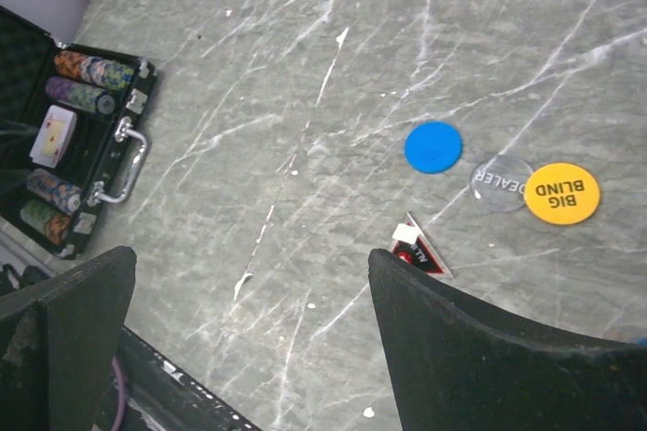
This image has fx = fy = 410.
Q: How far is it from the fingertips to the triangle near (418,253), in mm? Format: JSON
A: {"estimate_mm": 262}
